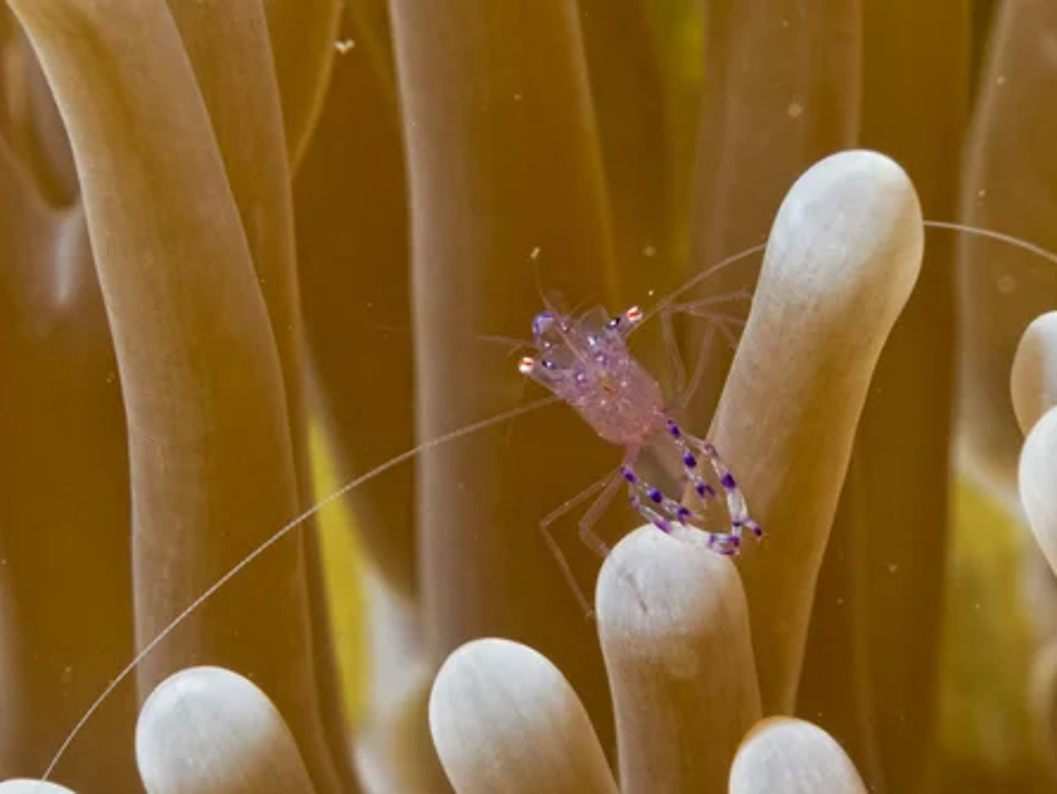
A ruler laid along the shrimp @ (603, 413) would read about 6.3 cm.
